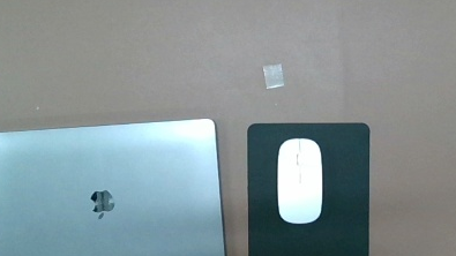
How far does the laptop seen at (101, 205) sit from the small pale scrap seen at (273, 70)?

~289 mm

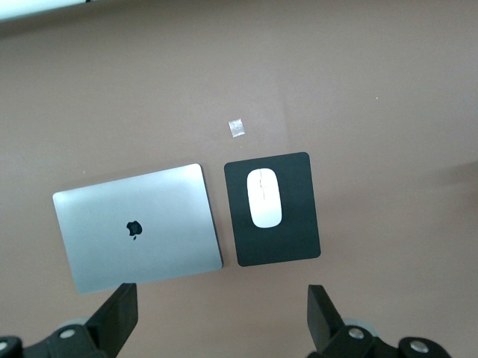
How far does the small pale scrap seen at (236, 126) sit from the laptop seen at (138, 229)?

~277 mm

